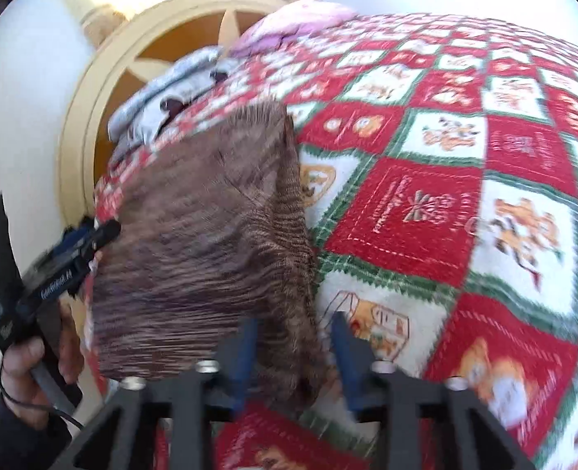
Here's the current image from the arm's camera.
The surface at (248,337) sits 93 mm from the camera.
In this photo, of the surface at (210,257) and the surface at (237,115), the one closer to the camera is the surface at (210,257).
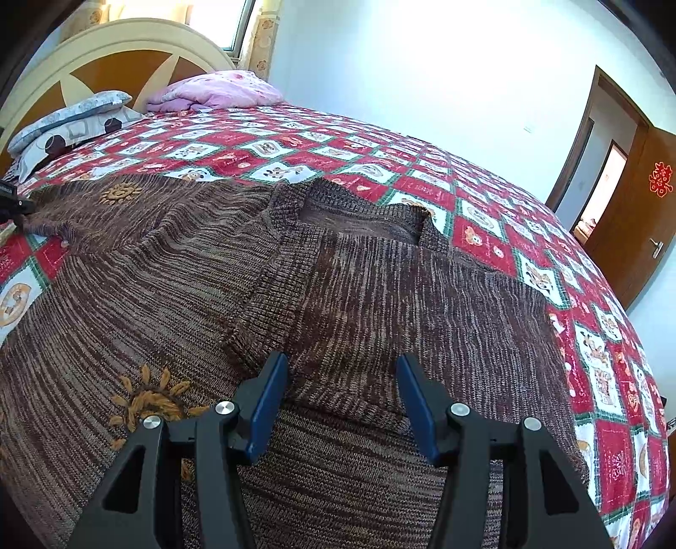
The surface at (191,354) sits 108 mm from the camera.
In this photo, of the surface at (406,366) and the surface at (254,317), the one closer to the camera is the surface at (406,366).
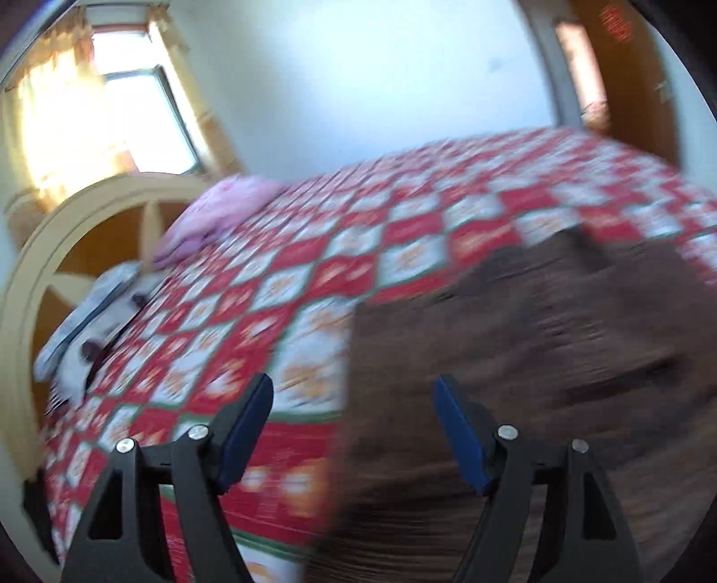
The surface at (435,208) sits 439 mm from the camera.
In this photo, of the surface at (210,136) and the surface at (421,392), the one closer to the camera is the surface at (421,392).
